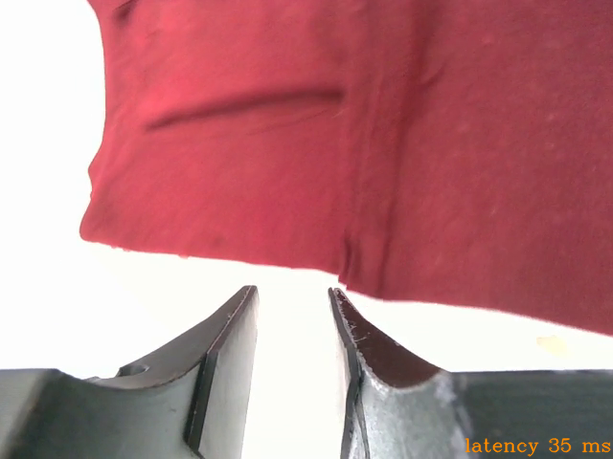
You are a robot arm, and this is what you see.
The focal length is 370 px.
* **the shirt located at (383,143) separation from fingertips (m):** 0.100
